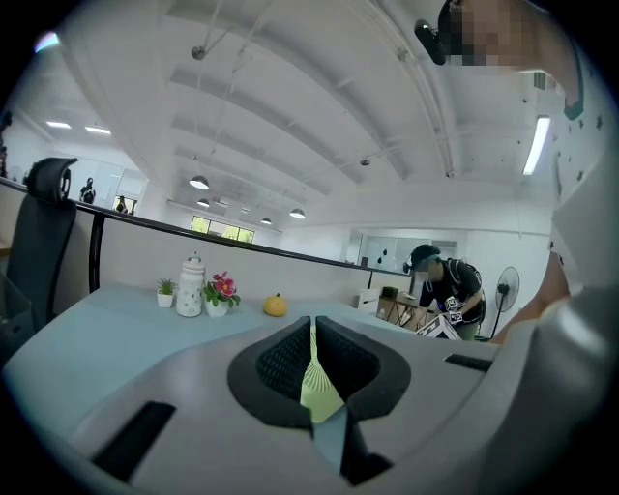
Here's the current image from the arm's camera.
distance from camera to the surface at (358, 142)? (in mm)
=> 2713 mm
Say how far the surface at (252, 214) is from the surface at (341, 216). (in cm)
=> 324.1 cm
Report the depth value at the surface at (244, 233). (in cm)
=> 506.5 cm
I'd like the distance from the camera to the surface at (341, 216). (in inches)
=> 187.8 in
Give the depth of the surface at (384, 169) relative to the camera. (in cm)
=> 325.7 cm
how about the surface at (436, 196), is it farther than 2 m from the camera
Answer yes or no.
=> Yes
